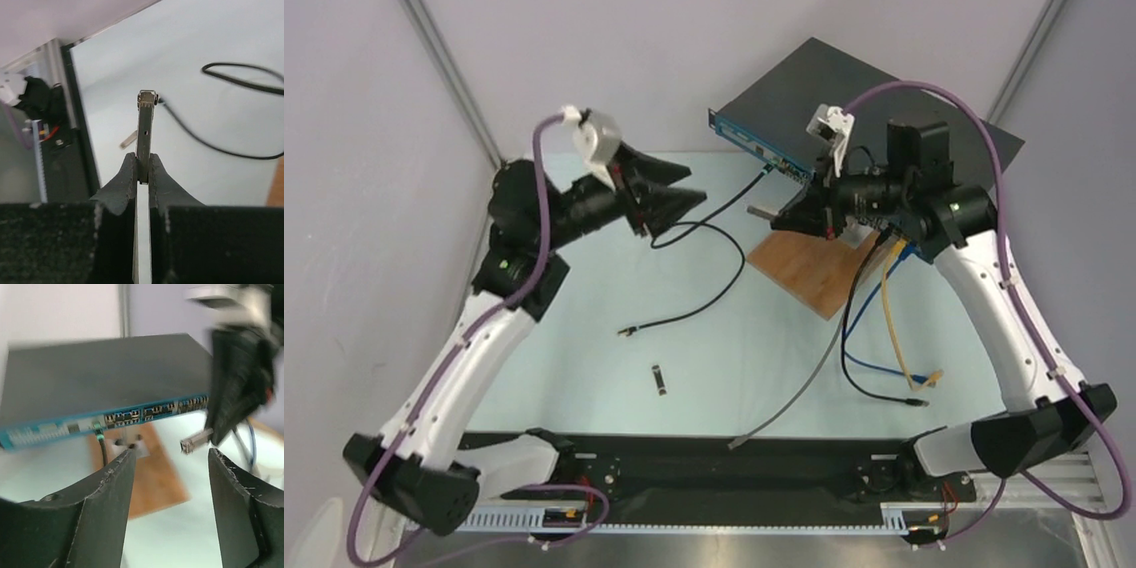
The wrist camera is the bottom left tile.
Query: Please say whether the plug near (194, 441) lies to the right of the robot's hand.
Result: yep
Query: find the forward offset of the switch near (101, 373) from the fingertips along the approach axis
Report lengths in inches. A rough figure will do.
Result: About 12 inches, forward only.
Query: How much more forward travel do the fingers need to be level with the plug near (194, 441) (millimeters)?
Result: I'd say 65 millimeters.
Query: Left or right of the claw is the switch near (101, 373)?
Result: Left, that's it.
